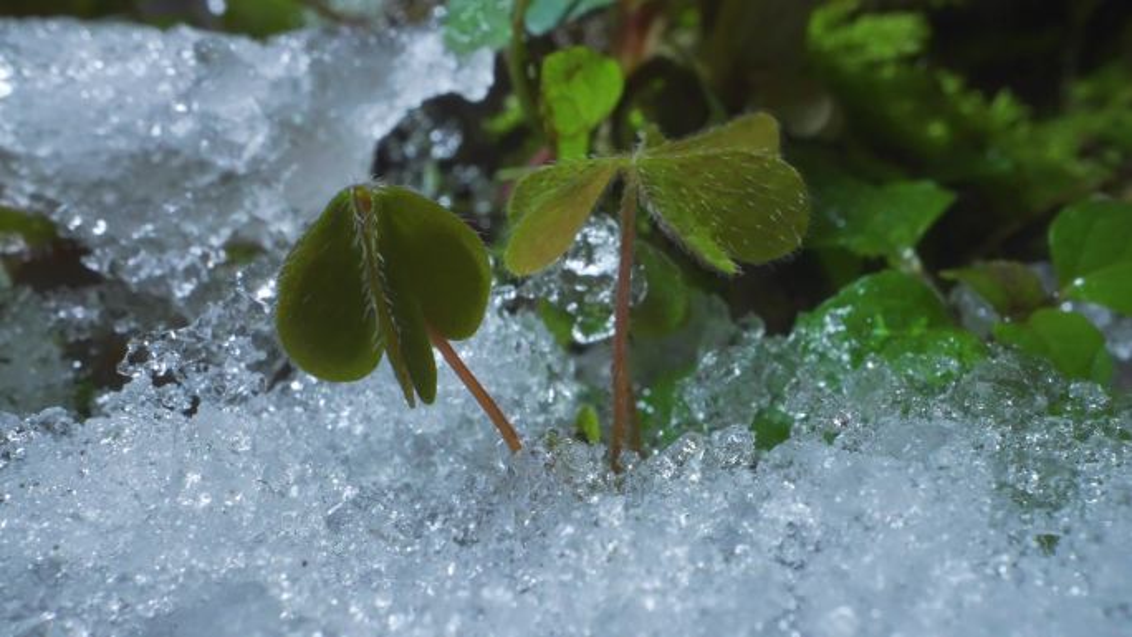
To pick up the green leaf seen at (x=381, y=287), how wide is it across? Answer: 14 millimetres
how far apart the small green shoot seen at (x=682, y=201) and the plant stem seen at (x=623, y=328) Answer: 9 millimetres
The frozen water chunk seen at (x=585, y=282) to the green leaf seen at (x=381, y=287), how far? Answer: 22 millimetres
